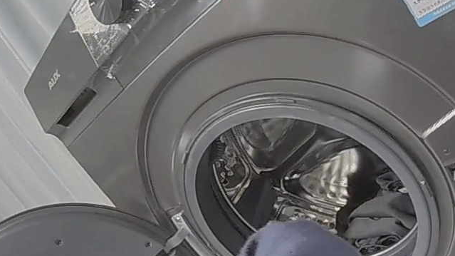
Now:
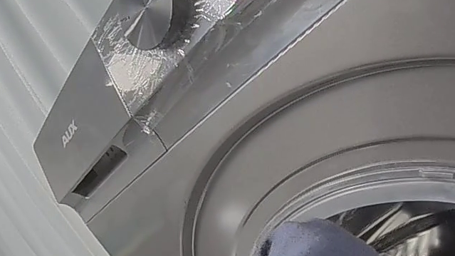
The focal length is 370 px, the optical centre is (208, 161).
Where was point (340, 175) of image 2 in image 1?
[233, 102]
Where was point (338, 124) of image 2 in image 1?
[228, 70]
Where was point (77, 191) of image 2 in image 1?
[61, 122]
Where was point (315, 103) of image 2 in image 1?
[212, 57]
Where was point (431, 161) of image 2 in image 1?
[285, 93]
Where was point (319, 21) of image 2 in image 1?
[209, 9]
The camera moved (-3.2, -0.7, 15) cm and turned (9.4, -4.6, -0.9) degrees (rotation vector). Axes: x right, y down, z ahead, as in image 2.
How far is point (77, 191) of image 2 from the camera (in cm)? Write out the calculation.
Match in image 1: (61, 122)
Lens distortion: too large to triangulate
Depth by eye: about 41.5 cm
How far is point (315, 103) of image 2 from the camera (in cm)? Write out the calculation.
Match in image 1: (212, 57)
Lens distortion: small
Corrected for the turn = (212, 57) rotated by (-9.4, 4.6, 0.9) degrees = (242, 120)
Shift in x = 242 - 315 = -73 px
Pixels from centre = 242 - 208 = 34 px
Depth = (focal length * move right - pixels from centre * move ahead) / shift = (370 * (-3.2) - 34 * 15) / (-73) = (-1184 - 510) / (-73) = -1694 / (-73) = 23.2 cm
